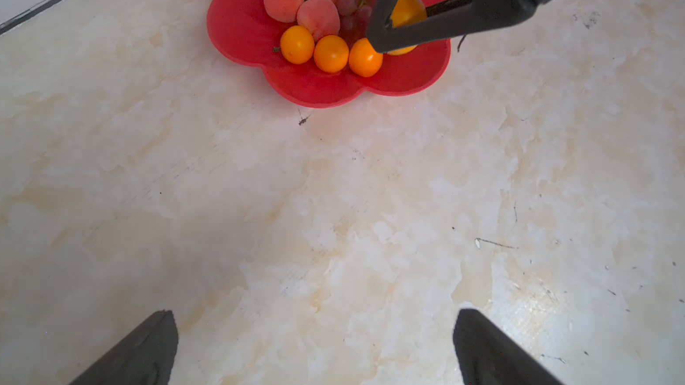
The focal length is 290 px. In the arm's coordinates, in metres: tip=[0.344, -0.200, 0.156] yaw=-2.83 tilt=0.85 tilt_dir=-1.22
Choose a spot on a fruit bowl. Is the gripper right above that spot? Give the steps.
Fruit bowl: at (243, 32)
Where the gripper would land: (316, 304)
Gap right in the image: about -0.067 m
Gap up in the image: about 0.227 m
Image right, in the arm's axes = (cos(yaw), sin(yaw)) = (cos(-2.83), sin(-2.83)) = (-0.952, -0.307)
Image up, in the arm's axes = (-sin(yaw), cos(yaw)) = (0.307, -0.952)
Move = gap right * image right + gap up * image up = -0.067 * (-0.952, -0.307) + 0.227 * (0.307, -0.952) = (0.133, -0.196) m
New position = tip + move = (0.344, -0.200) + (0.133, -0.196) = (0.477, -0.396) m
Distance to move = sqrt(0.133^2 + (-0.196)^2) = 0.237 m
Lined up (within 0.02 m)? 0.237 >= 0.02, so no
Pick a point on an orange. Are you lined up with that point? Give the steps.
Orange: at (331, 48)
Where the gripper would land: (316, 304)
Gap right in the image: about 0.017 m
Gap up in the image: about 0.204 m
Image right, in the arm's axes = (cos(yaw), sin(yaw)) = (cos(-2.83), sin(-2.83)) = (-0.952, -0.307)
Image up, in the arm's axes = (-sin(yaw), cos(yaw)) = (0.307, -0.952)
Move = gap right * image right + gap up * image up = 0.017 * (-0.952, -0.307) + 0.204 * (0.307, -0.952) = (0.046, -0.199) m
New position = tip + move = (0.344, -0.200) + (0.046, -0.199) = (0.390, -0.399) m
Distance to move = sqrt(0.046^2 + (-0.199)^2) = 0.204 m
Lined up (within 0.02 m)? 0.204 >= 0.02, so no
